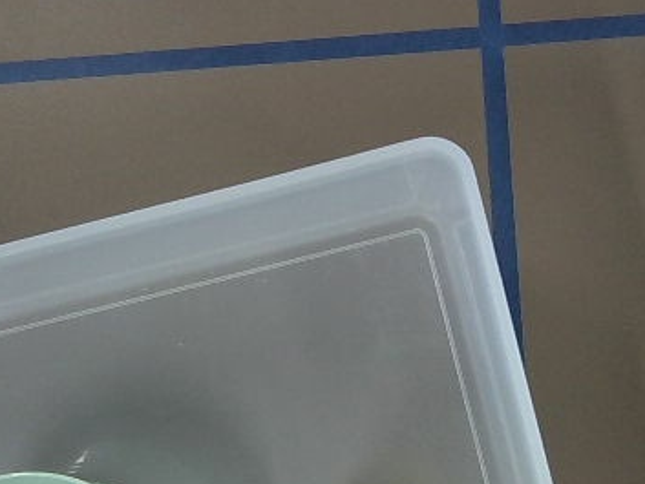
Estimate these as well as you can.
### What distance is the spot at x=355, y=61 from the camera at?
0.384m

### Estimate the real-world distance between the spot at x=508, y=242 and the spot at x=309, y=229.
0.087m

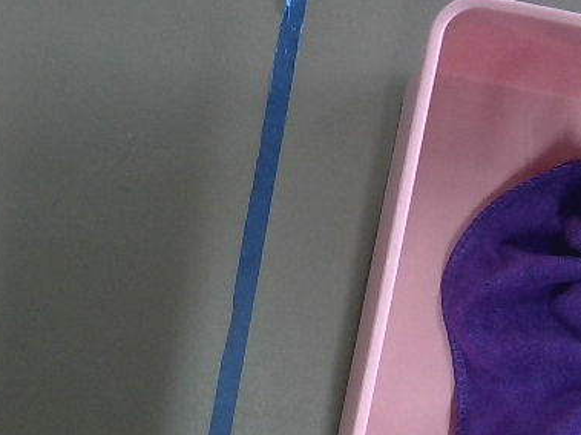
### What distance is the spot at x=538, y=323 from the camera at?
0.306m

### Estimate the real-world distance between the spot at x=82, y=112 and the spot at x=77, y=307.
0.090m

